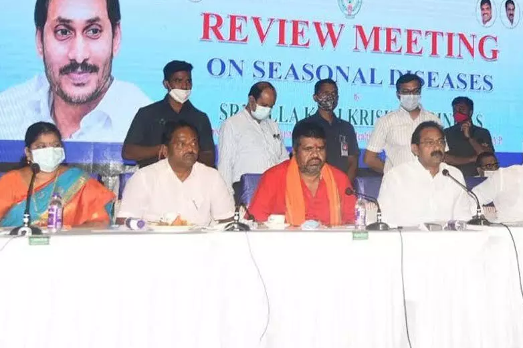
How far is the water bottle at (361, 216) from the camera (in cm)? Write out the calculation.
Edges: (361, 198), (360, 230)
Real size across the view ≈ 13.4 cm
Size in the image = sqrt((361 - 360)^2 + (230 - 198)^2) = 32 px
Focal length ≈ 740 px
Depth = focal length * real size / size in the image = 740 * 13.4 / 32 = 309.9 cm
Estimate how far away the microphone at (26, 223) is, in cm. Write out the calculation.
Edges: (32, 163), (35, 235)
Real size across the view ≈ 24.6 cm
Size in the image = sqrt((35 - 32)^2 + (235 - 163)^2) = 72 px
Depth = focal length * real size / size in the image = 740 * 24.6 / 72 = 252.8 cm
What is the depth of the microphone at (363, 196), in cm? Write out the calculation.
Edges: (353, 188), (376, 230)
Real size across the view ≈ 19.2 cm
Size in the image = sqrt((376 - 353)^2 + (230 - 188)^2) = 48 px
Depth = focal length * real size / size in the image = 740 * 19.2 / 48 = 296.0 cm
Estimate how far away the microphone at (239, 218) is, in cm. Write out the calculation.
Edges: (223, 227), (252, 227)
Real size across the view ≈ 10.9 cm
Size in the image = 252 - 223 = 29 px
Depth = focal length * real size / size in the image = 740 * 10.9 / 29 = 278.1 cm
